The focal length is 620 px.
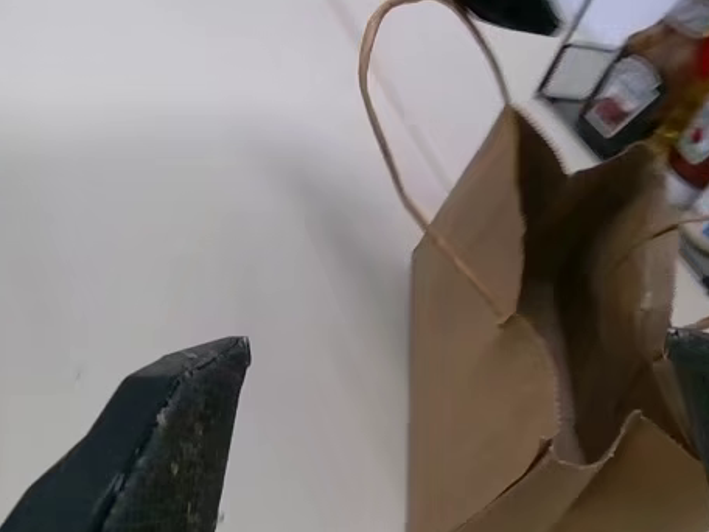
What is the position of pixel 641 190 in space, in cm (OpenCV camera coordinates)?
(14.3, -3.8, 29.7)

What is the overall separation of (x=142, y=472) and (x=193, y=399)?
1.6 centimetres

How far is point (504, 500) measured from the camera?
0.202m

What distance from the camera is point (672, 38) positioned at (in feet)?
1.812

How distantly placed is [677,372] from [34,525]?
91mm

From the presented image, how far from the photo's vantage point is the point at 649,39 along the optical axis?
572mm

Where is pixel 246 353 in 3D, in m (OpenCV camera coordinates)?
(-0.018, 0.015, 0.103)

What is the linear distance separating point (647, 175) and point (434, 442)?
0.167 m

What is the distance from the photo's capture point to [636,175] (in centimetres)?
30.1

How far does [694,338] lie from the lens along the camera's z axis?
92 millimetres

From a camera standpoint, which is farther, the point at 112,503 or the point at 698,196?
the point at 698,196

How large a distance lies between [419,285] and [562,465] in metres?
0.194

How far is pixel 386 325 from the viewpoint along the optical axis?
361mm

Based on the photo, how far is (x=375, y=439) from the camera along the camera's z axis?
0.307 m

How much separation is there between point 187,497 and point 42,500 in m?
0.019

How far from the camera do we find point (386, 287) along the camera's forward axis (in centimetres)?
38.3

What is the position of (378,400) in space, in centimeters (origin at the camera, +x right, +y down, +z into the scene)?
(1.3, 7.2, 32.4)

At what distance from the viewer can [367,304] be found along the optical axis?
0.369 meters
